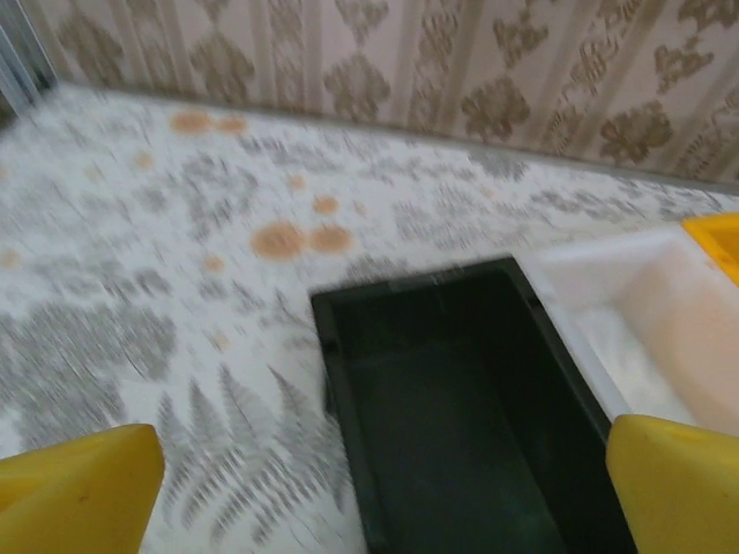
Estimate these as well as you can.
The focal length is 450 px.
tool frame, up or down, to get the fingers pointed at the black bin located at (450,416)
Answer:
Down.
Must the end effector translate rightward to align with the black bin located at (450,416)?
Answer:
Yes.
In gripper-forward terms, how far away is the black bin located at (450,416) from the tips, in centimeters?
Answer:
Around 14.3 centimeters.
